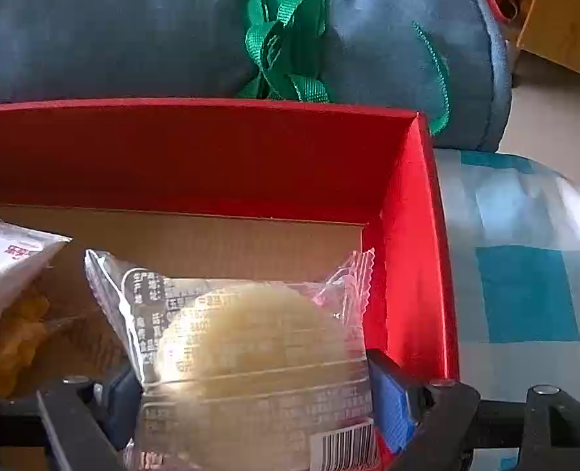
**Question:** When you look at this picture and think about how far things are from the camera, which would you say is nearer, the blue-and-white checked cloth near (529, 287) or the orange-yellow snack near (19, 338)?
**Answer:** orange-yellow snack

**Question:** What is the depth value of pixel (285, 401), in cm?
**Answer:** 11.0

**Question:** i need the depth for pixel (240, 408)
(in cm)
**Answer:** 10.7

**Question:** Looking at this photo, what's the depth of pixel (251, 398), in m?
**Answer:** 0.108

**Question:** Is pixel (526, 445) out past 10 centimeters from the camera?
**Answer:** no

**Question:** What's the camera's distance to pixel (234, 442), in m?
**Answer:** 0.105

